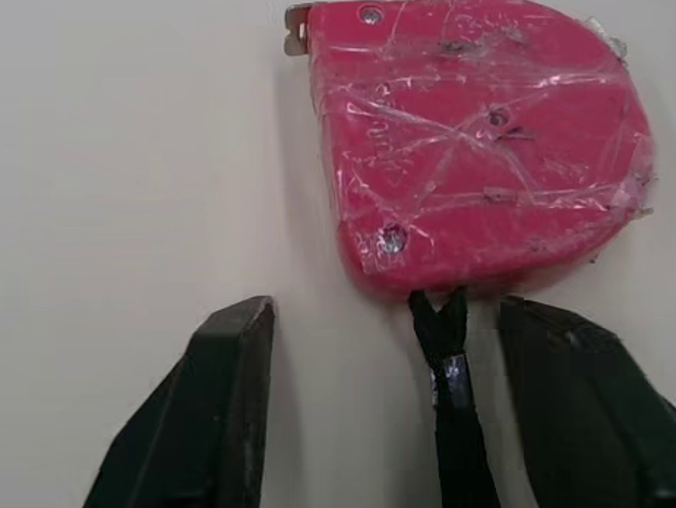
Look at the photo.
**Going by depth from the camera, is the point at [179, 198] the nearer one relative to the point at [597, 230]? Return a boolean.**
False

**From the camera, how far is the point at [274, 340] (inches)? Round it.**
4

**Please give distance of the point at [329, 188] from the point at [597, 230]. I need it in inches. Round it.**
2

